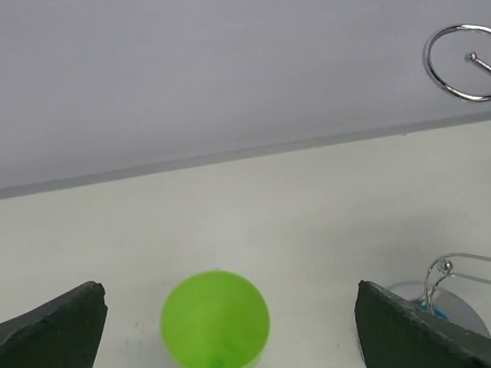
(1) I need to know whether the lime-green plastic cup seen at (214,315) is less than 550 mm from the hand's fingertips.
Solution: Yep.
